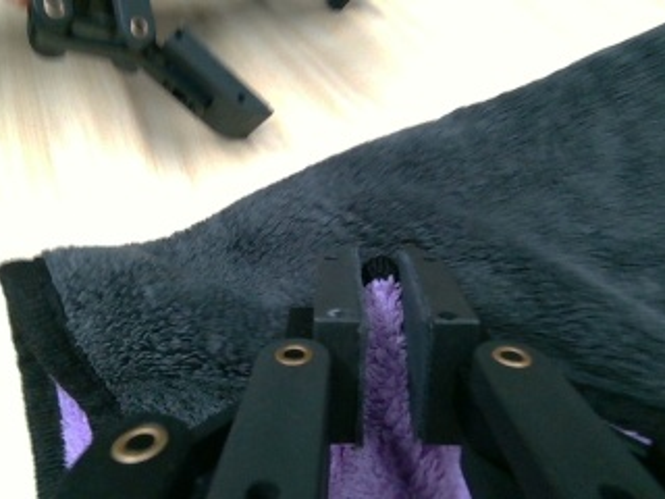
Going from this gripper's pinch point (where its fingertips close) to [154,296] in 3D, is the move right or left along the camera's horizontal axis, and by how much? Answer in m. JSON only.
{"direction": "left", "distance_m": 0.048}

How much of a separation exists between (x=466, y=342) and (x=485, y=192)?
71 mm

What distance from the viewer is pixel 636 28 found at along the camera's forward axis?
189 millimetres

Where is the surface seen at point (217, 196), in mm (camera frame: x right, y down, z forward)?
(-40, -18, 157)

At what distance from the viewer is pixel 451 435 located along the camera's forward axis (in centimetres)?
7.5

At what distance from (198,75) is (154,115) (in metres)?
0.05

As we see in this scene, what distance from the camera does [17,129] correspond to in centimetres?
18.5

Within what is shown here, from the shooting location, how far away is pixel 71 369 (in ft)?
0.31

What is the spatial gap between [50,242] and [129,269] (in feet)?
0.22

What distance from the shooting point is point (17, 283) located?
10.5cm

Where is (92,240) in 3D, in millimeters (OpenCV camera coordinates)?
(-80, -3, 150)

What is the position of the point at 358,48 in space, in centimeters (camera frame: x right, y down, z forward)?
(1.1, -8.8, 19.8)

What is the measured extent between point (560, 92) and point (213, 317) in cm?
12.7

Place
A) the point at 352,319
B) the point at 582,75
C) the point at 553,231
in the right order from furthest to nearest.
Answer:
the point at 582,75, the point at 553,231, the point at 352,319

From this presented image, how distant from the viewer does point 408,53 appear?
193 millimetres

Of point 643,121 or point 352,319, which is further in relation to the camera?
point 643,121

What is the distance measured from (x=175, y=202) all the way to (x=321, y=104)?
0.07 meters

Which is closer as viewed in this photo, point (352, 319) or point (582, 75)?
point (352, 319)

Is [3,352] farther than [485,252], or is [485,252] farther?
[3,352]

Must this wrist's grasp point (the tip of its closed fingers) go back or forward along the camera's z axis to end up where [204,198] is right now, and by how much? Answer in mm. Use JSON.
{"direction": "forward", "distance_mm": 44}

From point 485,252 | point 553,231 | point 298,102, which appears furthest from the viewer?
point 298,102

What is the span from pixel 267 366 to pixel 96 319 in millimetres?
52

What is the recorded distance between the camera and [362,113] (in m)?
0.17

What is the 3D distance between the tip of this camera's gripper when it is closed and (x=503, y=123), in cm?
6.9

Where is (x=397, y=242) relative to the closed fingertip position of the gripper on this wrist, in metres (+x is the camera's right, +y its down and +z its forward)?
(0.007, -0.008, -0.006)

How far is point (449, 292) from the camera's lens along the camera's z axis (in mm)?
81

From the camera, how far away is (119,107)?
18.9cm
